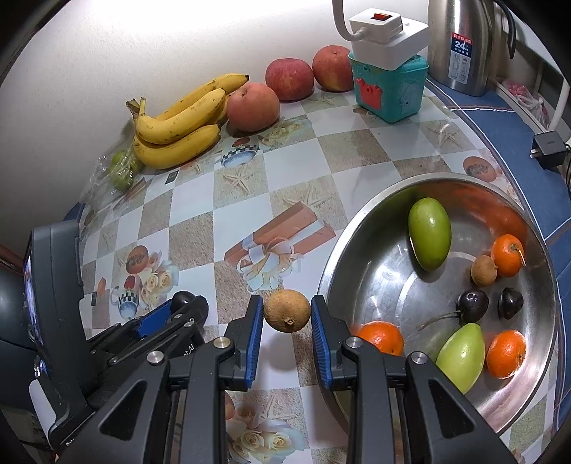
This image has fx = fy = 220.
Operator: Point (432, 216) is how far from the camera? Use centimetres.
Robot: 13.3 cm
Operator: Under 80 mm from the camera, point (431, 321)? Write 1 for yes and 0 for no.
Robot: 0
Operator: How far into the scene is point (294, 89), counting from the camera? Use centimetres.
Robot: 25.8 cm
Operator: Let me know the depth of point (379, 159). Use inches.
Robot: 7.9 in
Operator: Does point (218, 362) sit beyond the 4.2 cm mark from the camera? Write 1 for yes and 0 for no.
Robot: 1
